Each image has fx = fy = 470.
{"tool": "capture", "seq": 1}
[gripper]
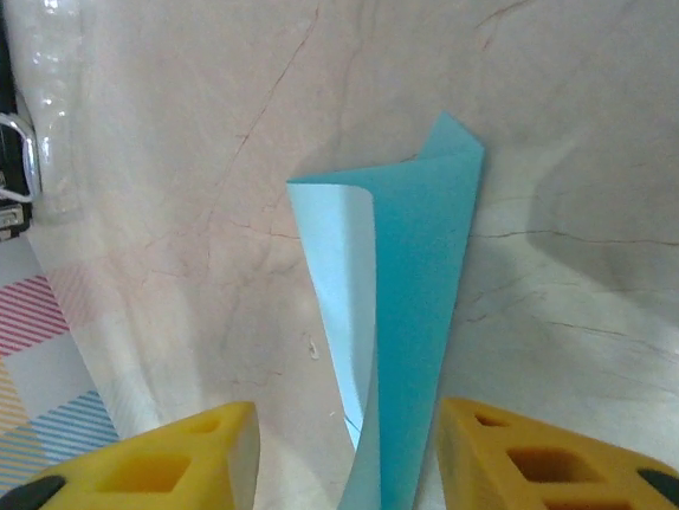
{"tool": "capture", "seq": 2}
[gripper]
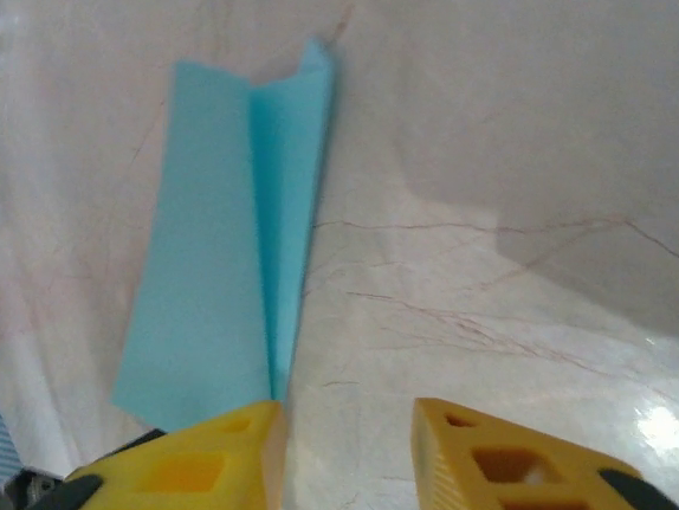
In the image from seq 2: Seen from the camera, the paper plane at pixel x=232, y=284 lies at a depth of 17.5 centimeters.
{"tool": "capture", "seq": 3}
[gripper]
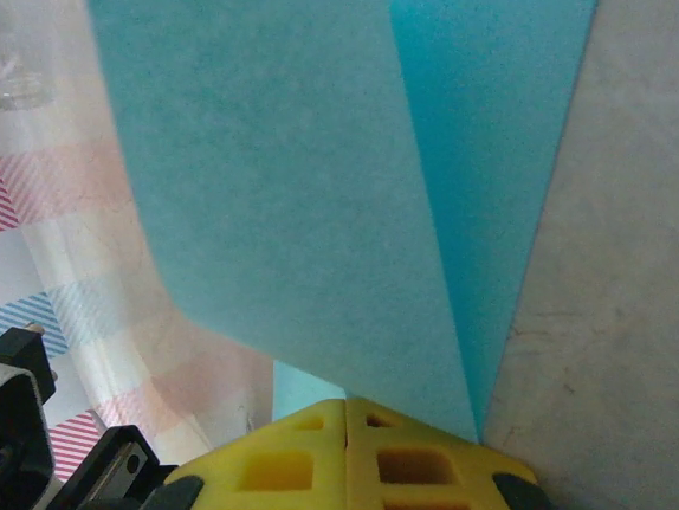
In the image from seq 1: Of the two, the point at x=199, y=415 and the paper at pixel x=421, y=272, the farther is the paper at pixel x=421, y=272.
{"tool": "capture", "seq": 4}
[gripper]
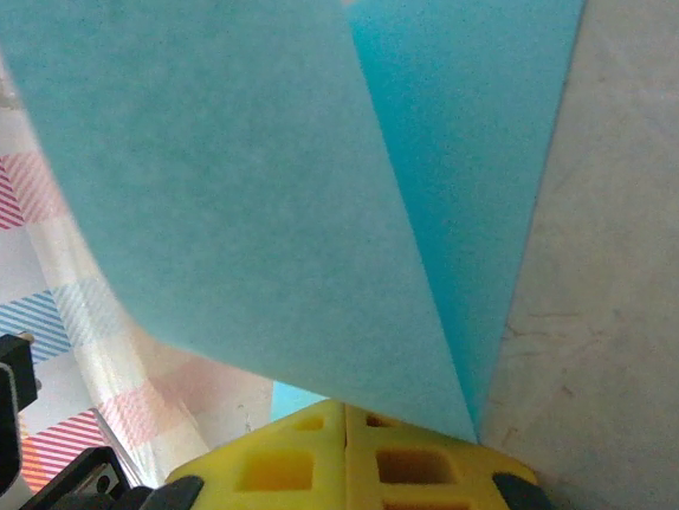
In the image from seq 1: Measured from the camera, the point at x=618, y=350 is 10.8 centimeters away.
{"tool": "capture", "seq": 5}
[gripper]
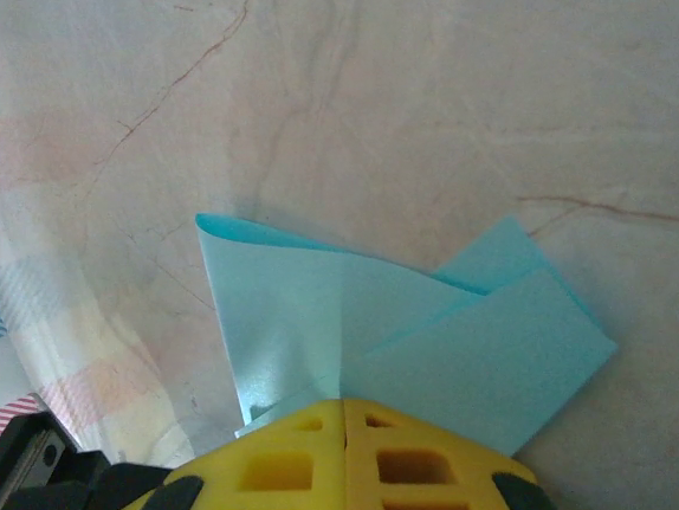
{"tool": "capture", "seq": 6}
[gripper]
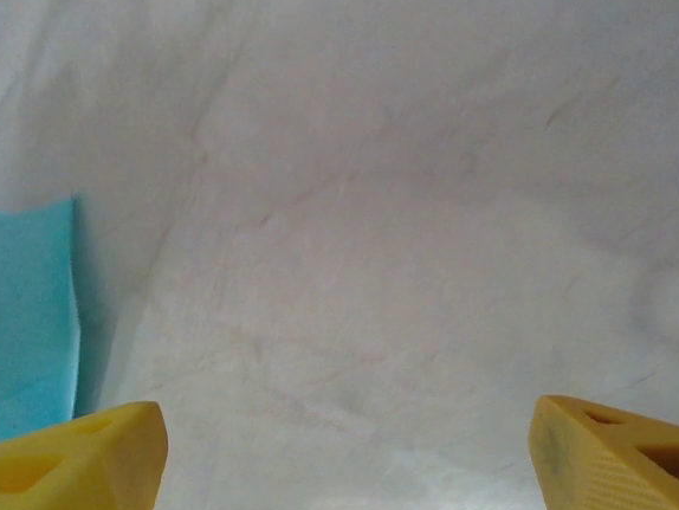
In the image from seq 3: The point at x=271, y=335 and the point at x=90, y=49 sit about 11.8 centimeters from each other.
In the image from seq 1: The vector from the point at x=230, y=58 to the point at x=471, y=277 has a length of 12.0 centimeters.
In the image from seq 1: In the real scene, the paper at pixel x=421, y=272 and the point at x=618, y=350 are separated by 5.2 centimeters, point to point.
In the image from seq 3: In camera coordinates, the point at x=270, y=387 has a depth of 12.5 centimeters.
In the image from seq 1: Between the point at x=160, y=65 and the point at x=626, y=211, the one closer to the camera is the point at x=626, y=211.
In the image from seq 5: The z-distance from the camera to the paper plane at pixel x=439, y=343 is 6.9 centimeters.
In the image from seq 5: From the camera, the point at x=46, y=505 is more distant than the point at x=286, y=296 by 2.0 centimeters.
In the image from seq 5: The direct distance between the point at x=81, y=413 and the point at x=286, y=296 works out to 34.4 centimeters.
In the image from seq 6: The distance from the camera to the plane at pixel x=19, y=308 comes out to 28.7 centimeters.
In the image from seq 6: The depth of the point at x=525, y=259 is 18.0 centimeters.
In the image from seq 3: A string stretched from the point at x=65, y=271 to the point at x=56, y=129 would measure 17.2 centimeters.
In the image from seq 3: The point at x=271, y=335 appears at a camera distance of 9.9 centimeters.
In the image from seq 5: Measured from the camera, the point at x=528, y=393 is 6.2 centimeters away.
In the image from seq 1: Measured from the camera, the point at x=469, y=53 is 10.9 centimeters away.
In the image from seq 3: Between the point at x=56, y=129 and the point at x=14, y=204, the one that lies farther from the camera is the point at x=14, y=204.
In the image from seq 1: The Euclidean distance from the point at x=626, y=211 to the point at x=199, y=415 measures 9.5 centimeters.
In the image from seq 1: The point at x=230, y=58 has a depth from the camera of 17.3 centimeters.
